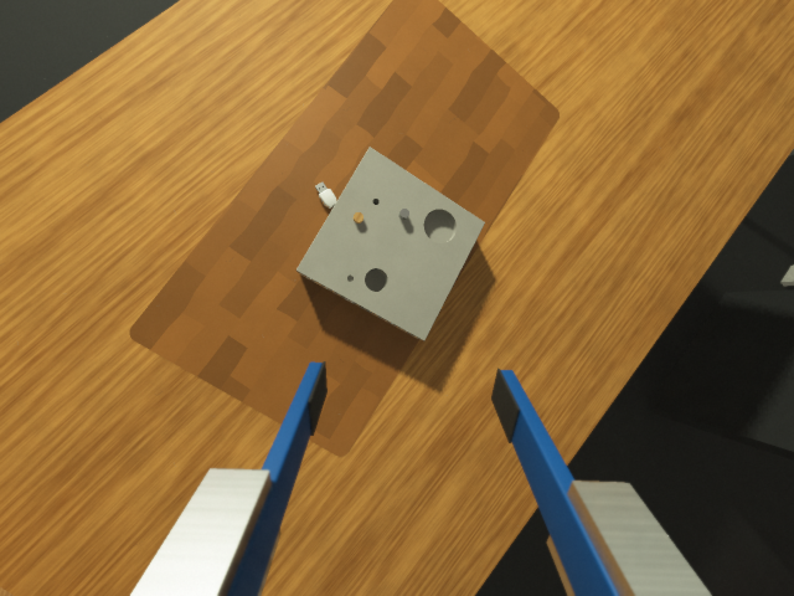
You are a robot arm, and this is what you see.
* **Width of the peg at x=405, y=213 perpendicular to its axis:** 1 cm
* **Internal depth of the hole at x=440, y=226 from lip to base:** 1 cm
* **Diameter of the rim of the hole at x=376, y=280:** 3 cm
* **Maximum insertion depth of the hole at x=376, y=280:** 2 cm
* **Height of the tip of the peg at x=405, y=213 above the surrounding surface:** 1 cm
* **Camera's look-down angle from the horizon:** 78°
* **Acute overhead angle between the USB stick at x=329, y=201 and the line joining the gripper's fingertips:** 53°
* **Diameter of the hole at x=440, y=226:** 4 cm
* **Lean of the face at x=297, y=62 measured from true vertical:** 90°
